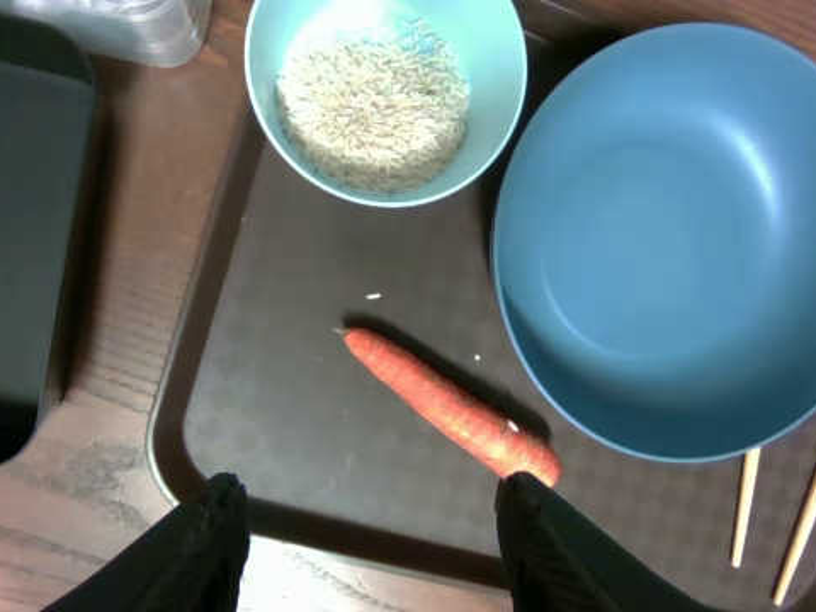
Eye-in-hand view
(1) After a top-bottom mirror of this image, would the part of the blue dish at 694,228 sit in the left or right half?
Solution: right
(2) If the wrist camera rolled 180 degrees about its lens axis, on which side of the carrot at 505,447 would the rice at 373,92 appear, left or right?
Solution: right
